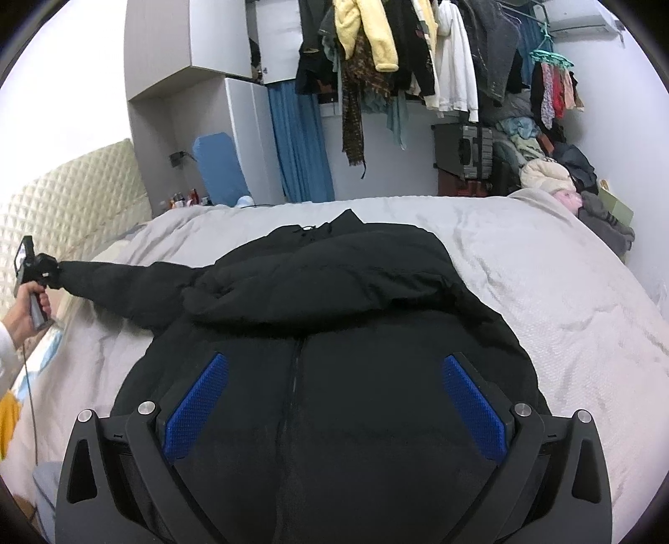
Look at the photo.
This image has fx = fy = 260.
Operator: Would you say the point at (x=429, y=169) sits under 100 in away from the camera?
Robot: yes
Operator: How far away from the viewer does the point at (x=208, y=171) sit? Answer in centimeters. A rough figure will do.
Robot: 104 cm
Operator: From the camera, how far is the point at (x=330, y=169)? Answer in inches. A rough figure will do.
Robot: 86 in
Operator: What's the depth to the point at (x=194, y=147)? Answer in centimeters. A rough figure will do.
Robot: 95 cm
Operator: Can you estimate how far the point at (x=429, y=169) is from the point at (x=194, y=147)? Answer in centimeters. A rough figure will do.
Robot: 198 cm
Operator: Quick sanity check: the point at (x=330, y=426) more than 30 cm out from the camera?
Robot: no
